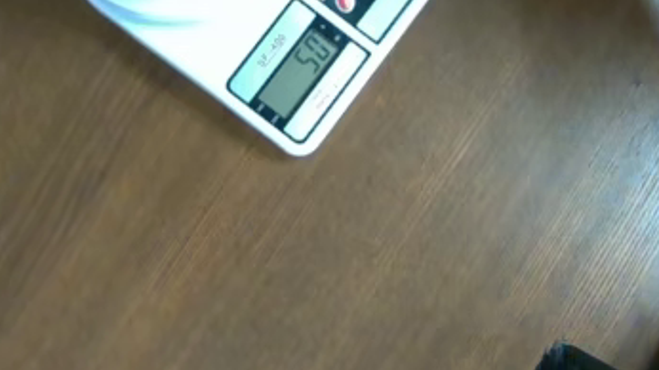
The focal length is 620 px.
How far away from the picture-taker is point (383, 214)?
1.194 feet

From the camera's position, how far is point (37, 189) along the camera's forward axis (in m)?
0.35

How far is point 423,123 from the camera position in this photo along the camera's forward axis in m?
0.37

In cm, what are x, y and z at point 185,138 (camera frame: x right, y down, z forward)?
(-8.6, -2.8, 36.1)

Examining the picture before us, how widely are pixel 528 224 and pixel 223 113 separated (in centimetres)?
18.7

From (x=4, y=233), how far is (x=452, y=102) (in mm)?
276

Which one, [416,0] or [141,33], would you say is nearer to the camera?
[141,33]

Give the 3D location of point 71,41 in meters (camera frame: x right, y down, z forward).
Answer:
(-0.160, -0.089, 0.363)

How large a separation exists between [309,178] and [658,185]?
199 millimetres

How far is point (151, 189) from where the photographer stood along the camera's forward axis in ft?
1.17

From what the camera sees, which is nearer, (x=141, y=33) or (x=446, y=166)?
(x=141, y=33)

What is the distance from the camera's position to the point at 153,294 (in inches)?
13.79

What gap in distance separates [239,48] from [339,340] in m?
0.17

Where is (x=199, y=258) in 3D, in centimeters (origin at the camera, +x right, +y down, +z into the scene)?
(-7.6, 4.2, 35.4)

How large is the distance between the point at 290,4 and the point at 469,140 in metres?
0.13

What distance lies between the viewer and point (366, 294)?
1.177ft

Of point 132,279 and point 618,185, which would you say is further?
point 618,185

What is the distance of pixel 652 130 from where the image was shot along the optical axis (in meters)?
0.38

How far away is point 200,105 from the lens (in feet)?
1.19

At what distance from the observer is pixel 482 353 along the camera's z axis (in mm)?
360
